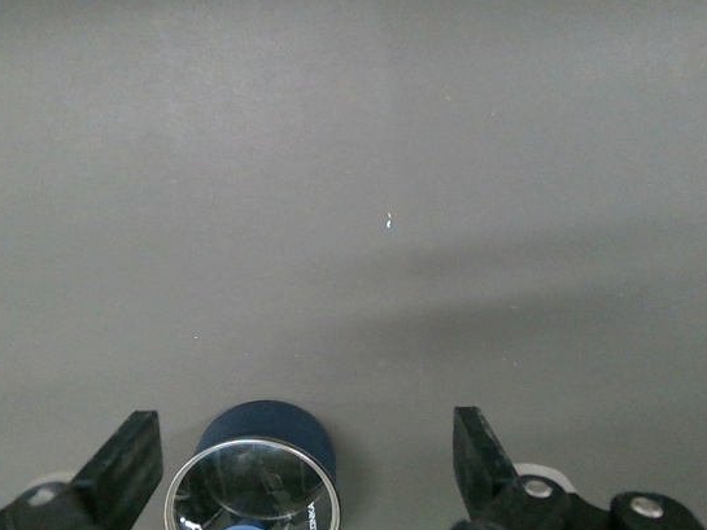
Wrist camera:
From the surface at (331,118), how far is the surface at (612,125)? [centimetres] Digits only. 28
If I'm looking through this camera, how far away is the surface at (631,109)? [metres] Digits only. 0.50
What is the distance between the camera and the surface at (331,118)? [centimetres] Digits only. 49
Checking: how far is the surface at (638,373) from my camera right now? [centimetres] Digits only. 56
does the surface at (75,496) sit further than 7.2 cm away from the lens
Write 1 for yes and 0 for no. 1
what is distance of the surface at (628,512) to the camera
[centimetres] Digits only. 10
